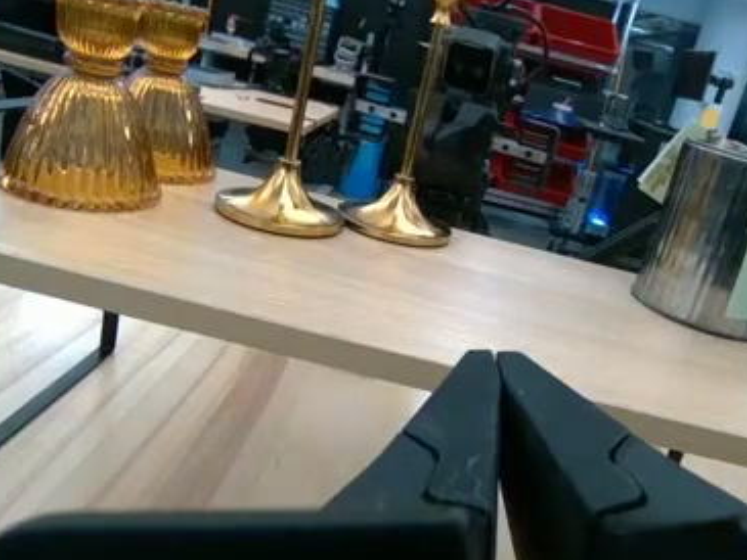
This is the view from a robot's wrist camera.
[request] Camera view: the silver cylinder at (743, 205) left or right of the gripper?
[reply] From what I can see, right.
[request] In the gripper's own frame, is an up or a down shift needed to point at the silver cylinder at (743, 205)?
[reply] It's down in the gripper's frame.
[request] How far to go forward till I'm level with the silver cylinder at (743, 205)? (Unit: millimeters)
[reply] Estimated 219 millimeters.
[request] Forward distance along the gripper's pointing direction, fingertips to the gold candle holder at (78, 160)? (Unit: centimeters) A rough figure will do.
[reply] 19 centimeters along the approach axis.
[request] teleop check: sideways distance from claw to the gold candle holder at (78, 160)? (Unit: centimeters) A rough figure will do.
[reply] My estimate is 17 centimeters left.
